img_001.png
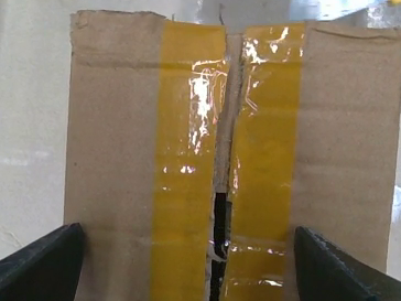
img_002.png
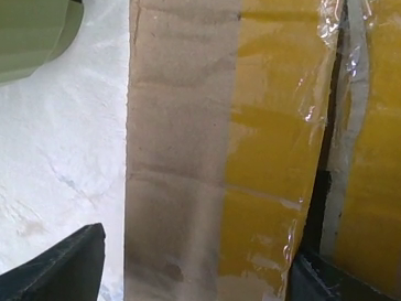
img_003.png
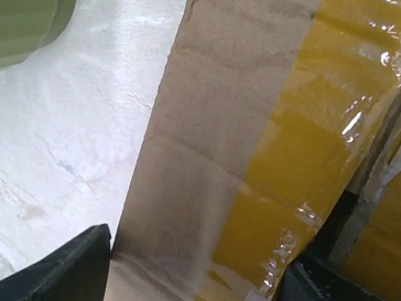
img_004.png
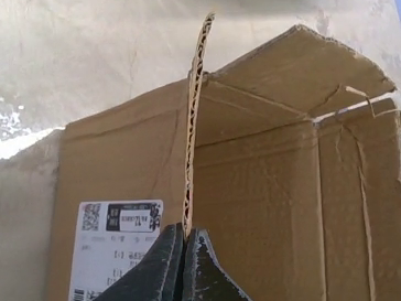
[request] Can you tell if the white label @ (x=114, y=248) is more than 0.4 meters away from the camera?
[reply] no
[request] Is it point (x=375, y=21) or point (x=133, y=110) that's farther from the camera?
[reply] Looks like point (x=375, y=21).
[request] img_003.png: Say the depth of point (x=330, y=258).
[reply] 0.121 meters from the camera.
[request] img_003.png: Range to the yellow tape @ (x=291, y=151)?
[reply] It's about 0.115 meters away.
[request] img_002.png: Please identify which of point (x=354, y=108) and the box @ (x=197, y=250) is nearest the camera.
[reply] Going with point (x=354, y=108).
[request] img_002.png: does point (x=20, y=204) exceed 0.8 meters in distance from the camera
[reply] no
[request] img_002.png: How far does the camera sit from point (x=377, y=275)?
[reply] 0.116 meters from the camera.
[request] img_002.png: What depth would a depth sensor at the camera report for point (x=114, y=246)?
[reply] 0.333 meters from the camera.
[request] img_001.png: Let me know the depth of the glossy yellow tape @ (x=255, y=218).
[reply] Estimated at 0.141 meters.
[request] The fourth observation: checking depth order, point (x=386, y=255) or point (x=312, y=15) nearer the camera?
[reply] Point (x=386, y=255) is closest.
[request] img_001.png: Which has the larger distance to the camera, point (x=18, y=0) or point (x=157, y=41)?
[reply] That's point (x=18, y=0).
